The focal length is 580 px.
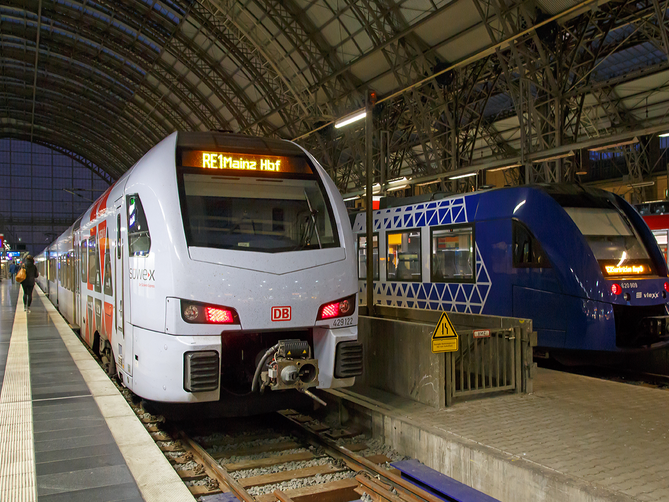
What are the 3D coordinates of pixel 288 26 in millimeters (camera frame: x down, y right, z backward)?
(-8677, -1788, -22512)

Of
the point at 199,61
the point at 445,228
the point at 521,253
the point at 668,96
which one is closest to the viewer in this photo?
the point at 521,253

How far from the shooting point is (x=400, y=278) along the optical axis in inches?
519

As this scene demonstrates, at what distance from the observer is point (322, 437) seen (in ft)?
20.4

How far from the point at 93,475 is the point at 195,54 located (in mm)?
27646

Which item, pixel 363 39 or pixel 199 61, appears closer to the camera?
pixel 363 39

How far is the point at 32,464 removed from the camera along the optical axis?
4.65 metres

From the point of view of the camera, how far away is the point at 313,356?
19.3ft

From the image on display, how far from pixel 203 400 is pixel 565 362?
21.9ft

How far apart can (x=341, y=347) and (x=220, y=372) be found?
1205 millimetres

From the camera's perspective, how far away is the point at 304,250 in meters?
5.80

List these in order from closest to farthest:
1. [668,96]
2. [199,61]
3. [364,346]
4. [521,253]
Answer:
[364,346] < [521,253] < [668,96] < [199,61]

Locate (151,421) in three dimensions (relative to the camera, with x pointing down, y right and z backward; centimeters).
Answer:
(208, -223, -709)

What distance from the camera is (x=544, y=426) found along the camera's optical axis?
5723mm

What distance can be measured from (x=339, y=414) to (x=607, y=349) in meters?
4.60

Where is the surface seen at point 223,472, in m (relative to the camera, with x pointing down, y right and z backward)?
(1.97, -0.99, -5.18)

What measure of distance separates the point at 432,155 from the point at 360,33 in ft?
41.3

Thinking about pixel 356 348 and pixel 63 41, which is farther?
pixel 63 41

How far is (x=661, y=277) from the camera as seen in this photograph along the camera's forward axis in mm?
9699

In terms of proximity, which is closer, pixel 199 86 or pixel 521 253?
pixel 521 253

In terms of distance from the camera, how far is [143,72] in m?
35.4

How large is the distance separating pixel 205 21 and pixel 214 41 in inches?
52.7

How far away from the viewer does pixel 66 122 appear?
5373cm
